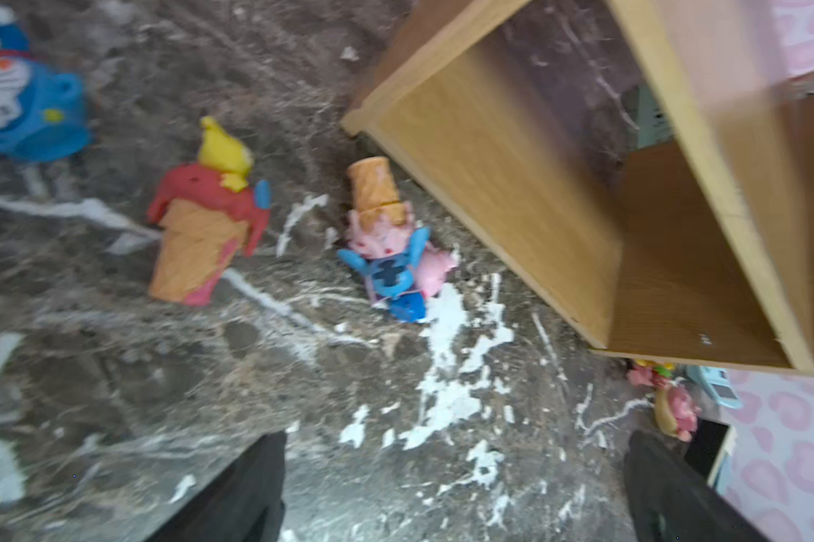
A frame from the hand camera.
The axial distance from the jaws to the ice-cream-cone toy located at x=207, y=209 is 8.0 centimetres.
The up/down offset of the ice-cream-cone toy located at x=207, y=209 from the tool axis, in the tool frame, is 3.1 centimetres up.
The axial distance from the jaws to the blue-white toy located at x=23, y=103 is 6.9 centimetres.
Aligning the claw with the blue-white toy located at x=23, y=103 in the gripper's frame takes 14.7 centimetres left and 7.1 centimetres up.
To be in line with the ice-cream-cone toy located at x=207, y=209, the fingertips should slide 10.3 centimetres left.
